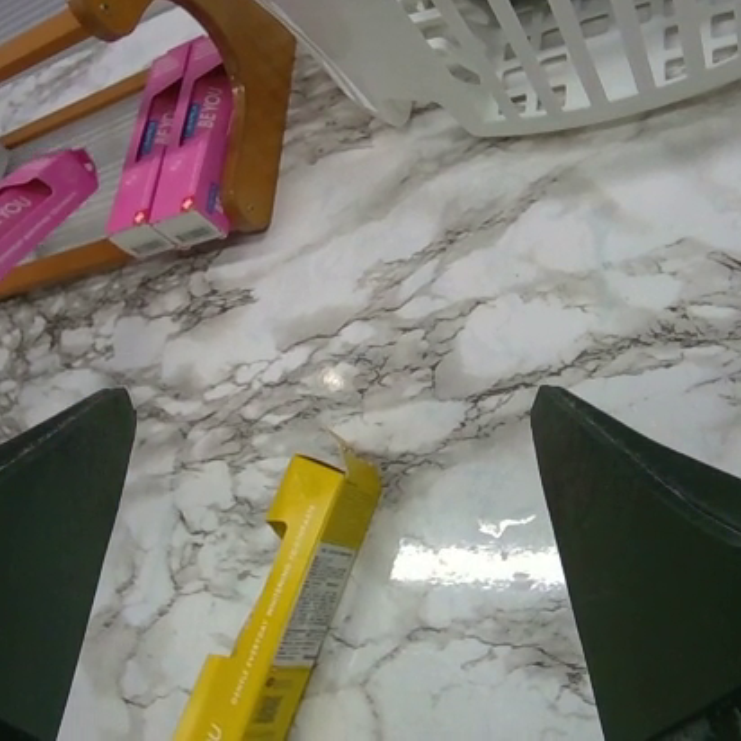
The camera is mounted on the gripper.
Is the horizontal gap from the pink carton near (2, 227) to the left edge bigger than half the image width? no
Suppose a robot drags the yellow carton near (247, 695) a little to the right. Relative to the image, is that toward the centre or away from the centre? toward the centre
